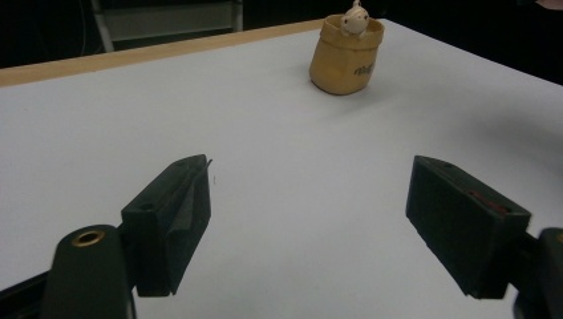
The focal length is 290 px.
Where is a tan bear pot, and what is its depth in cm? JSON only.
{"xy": [343, 64], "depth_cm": 34.5}
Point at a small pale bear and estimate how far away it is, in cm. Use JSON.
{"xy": [355, 21], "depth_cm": 30.6}
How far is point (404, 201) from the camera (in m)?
0.247
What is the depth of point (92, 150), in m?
0.255
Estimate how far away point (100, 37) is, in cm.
146.1
